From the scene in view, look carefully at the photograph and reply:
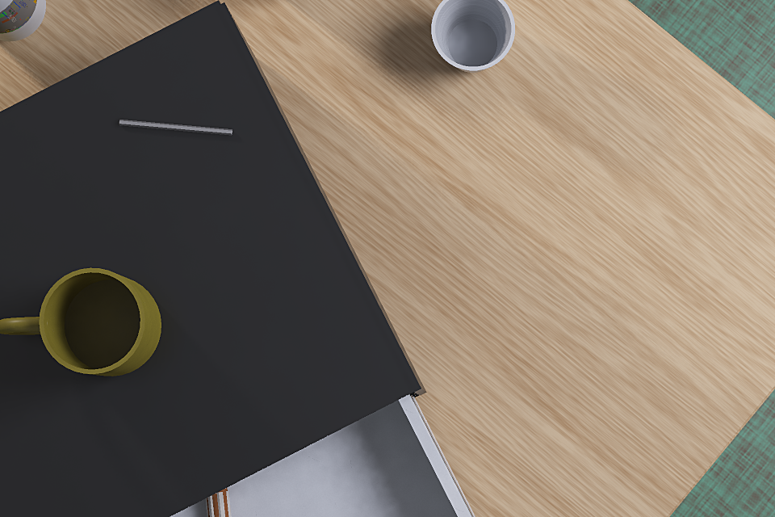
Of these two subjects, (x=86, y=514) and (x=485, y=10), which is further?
(x=485, y=10)

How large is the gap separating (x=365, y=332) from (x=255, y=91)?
189 millimetres

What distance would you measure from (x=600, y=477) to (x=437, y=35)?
0.381 metres

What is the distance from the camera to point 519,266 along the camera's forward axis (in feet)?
6.156

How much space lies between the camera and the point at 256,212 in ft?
5.353

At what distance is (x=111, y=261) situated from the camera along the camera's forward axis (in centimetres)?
163.2

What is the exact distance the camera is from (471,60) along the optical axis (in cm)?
188.5

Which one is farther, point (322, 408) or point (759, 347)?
point (759, 347)

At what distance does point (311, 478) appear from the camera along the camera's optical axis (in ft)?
5.567

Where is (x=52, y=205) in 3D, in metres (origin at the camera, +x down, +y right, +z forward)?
(-0.038, -0.239, 1.637)

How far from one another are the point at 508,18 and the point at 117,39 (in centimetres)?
33.0

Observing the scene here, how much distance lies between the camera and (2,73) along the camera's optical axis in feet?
6.236

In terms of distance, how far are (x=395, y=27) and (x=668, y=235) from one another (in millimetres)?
282

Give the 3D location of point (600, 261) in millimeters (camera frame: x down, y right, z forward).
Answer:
(2, 174, 1875)

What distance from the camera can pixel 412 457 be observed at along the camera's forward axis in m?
1.695

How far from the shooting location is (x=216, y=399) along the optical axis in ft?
5.326
